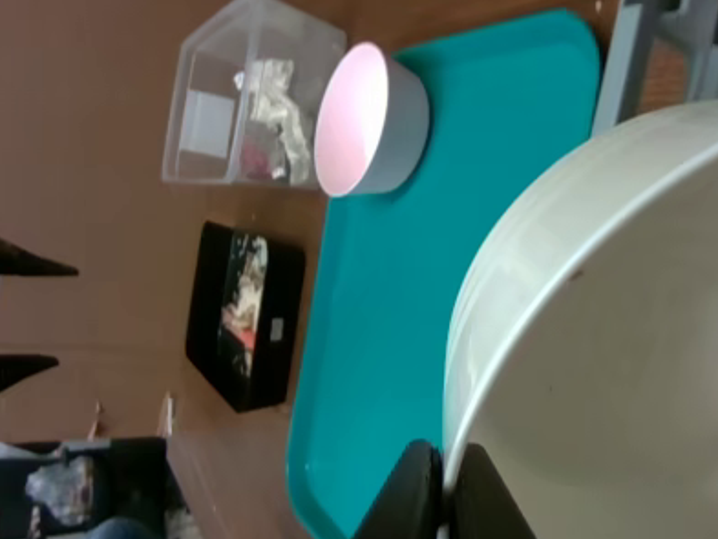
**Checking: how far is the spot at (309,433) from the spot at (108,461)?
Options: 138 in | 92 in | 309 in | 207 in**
138 in

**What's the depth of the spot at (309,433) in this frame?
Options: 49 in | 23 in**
23 in

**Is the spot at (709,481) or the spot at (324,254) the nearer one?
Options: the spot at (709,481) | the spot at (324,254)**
the spot at (709,481)

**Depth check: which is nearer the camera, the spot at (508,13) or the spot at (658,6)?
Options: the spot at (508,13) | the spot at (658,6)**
the spot at (658,6)

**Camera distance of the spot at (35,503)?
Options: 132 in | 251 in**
132 in

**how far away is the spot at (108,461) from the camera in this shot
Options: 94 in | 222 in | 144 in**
144 in

